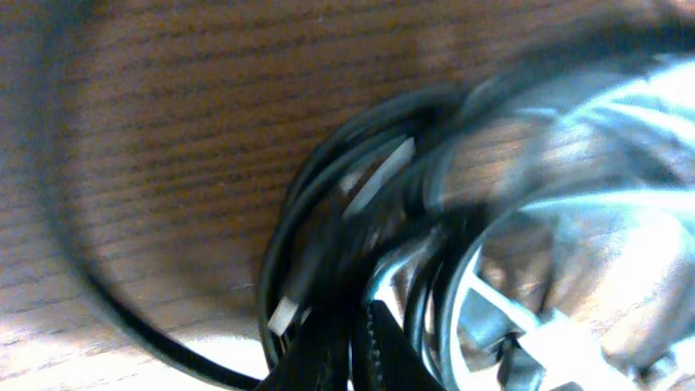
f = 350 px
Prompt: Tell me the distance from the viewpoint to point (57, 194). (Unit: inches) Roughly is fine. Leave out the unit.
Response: 3

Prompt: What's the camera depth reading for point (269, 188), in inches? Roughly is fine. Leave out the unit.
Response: 3

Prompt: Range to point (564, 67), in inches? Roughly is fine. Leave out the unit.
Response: 3

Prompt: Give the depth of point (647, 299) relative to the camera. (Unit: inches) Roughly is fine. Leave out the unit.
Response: 5

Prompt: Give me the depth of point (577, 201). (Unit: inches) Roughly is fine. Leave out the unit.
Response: 4

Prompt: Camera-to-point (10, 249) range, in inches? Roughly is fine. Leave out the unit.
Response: 3

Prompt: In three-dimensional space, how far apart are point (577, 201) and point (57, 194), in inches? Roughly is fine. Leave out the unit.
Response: 5

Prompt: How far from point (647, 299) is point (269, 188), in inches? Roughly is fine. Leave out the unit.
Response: 6

